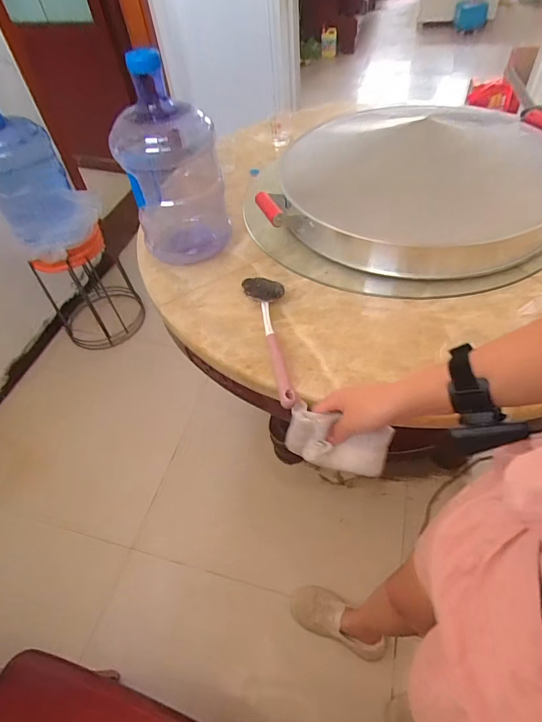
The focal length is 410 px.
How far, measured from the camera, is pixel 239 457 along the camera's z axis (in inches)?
54.90

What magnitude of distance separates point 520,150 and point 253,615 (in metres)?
1.437

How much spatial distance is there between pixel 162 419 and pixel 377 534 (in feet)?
2.888

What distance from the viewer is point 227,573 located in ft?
3.935

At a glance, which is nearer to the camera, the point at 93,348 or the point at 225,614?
the point at 225,614

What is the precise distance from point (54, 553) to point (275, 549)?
2.306 feet

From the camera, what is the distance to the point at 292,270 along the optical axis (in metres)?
0.865

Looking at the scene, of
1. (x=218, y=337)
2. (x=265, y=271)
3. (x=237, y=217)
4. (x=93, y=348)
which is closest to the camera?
(x=218, y=337)

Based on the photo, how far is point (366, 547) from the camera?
1.233 m

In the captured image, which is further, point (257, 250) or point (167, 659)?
point (167, 659)

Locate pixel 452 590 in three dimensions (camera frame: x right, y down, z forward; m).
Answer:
(0.162, 0.205, 0.365)

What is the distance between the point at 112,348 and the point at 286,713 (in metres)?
1.473

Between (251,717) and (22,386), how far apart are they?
1.434m

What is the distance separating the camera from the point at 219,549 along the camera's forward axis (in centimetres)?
124.0

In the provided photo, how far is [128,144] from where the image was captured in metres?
0.729

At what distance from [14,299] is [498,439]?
1833 mm

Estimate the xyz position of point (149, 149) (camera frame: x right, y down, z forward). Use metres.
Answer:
(-0.218, -0.380, 0.735)

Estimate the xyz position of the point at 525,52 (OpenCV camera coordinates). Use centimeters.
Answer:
(132.0, -160.2, 211.9)

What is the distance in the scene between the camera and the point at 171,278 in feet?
2.966

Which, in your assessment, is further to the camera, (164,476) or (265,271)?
(164,476)

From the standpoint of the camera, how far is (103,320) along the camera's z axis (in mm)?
1783

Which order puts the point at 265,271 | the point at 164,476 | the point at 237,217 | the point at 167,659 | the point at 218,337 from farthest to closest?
the point at 164,476 > the point at 167,659 > the point at 237,217 > the point at 265,271 > the point at 218,337

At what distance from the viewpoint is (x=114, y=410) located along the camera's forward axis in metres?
1.688
